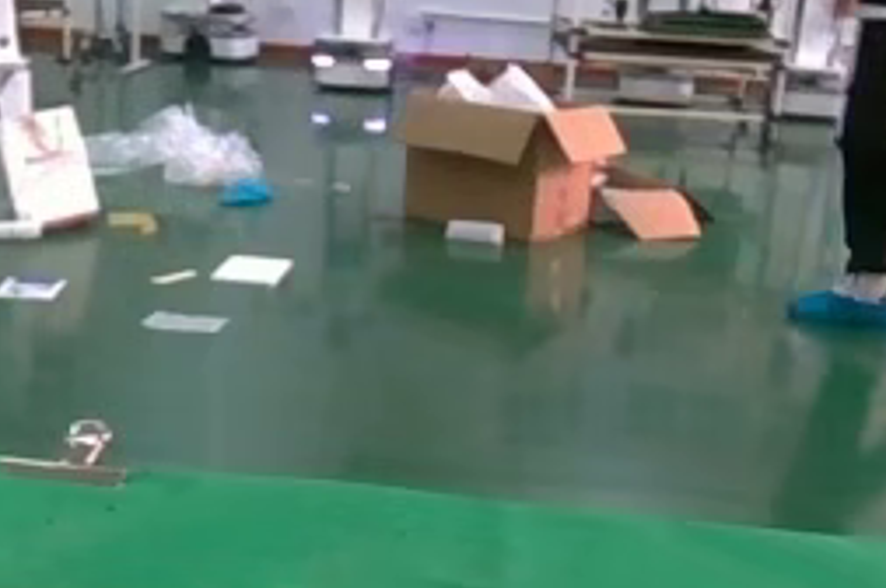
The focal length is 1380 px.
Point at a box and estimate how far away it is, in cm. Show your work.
Position in the image: (513, 169)
Edge pixels: (407, 159), (588, 178)
Span in pixels = √((588 − 407)² + (178 − 159)²) = 182 px
Physical span ≈ 55.4 cm
Distance from the camera = focal length × physical span ÷ span in pixels = 1380 × 55.4 ÷ 182 = 420.1 cm
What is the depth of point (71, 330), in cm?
320.8
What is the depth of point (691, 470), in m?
2.725
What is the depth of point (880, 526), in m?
2.543
